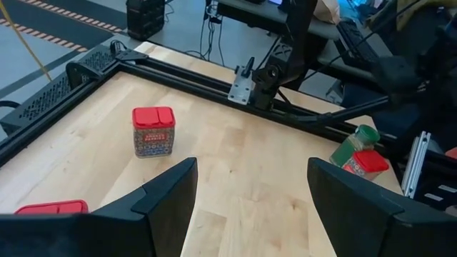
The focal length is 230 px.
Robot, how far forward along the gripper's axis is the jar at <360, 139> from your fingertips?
32.7cm
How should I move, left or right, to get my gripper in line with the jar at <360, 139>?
Right
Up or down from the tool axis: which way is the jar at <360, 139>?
Down
